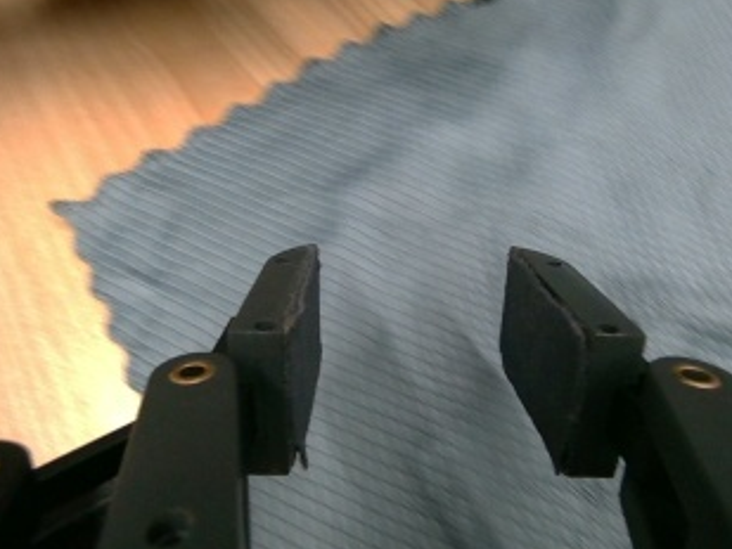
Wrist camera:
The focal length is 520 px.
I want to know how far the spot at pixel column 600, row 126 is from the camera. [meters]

About 0.149 meters.

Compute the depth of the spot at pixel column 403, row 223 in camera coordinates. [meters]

About 0.136 meters.

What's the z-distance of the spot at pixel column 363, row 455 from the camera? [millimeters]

About 110 millimeters.

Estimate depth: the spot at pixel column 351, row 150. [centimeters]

About 14.8 centimeters.

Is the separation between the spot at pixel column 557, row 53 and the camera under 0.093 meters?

No.

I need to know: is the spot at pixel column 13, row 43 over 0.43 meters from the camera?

No.

